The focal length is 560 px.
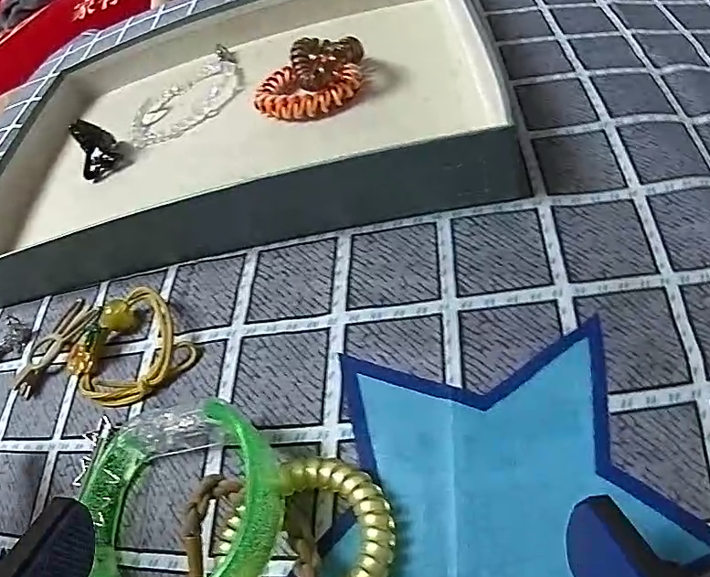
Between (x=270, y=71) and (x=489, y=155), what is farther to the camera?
(x=270, y=71)

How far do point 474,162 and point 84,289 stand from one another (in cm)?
18.9

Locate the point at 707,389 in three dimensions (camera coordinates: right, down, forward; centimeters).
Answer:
(11.0, 2.8, 14.8)

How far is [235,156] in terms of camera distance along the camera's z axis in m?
0.275

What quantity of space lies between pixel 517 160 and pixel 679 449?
4.52 inches

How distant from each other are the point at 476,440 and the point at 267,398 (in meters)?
0.072

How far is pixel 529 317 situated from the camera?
0.181 meters

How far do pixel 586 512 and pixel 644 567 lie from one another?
0.078 feet

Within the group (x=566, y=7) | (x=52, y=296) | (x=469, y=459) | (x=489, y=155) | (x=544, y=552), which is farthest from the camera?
(x=566, y=7)

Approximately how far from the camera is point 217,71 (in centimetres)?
34.5

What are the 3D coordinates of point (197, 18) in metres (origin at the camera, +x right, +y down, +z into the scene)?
(-0.107, -0.191, 0.352)

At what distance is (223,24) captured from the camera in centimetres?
35.6

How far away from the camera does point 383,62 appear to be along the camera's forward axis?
11.71 inches

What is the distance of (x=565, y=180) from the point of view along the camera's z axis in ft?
0.700

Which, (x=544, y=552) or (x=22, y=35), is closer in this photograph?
(x=544, y=552)

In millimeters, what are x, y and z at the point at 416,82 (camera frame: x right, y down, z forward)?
(32, -107, 277)

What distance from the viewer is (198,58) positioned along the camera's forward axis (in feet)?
1.222

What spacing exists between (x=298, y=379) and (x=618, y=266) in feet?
0.390

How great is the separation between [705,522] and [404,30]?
0.987 ft

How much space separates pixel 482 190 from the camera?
8.23 inches

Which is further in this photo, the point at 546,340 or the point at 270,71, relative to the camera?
the point at 270,71

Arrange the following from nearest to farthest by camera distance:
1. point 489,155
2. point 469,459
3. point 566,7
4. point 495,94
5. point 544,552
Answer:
point 544,552 < point 469,459 < point 489,155 < point 495,94 < point 566,7

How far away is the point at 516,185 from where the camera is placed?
207 mm
